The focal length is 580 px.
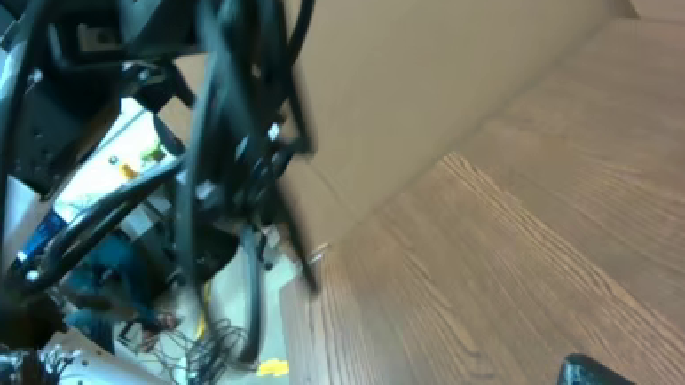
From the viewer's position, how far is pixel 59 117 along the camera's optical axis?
0.32 metres

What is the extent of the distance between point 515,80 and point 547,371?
2.011 ft

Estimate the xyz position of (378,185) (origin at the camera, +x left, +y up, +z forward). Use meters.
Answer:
(-0.066, 0.014, 1.080)

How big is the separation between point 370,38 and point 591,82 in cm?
36.8

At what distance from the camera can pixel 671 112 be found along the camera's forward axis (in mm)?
759

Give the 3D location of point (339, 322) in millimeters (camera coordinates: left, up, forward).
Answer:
(5, -200, 902)

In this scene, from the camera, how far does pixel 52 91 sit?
309 mm

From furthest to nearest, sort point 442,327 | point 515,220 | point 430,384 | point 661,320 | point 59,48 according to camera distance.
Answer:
point 515,220 > point 442,327 > point 430,384 > point 661,320 > point 59,48

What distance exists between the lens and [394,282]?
2.881 ft

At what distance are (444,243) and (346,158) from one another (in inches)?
10.68

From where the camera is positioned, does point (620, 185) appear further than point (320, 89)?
No

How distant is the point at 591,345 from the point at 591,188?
238 mm

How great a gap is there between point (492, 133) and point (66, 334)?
766mm

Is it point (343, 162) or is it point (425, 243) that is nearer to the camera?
point (425, 243)

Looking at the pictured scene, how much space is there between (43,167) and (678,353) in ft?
1.74

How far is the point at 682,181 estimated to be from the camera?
66.1cm

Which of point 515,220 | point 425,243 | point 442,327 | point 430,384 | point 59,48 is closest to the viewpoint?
point 59,48

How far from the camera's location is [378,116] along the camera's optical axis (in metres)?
1.04

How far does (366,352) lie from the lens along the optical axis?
804mm

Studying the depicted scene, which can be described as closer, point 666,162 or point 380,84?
point 666,162

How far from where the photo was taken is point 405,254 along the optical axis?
918 mm

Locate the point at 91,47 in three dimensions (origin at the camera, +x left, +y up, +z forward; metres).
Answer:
(0.106, 0.061, 0.235)

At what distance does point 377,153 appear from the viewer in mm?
1061
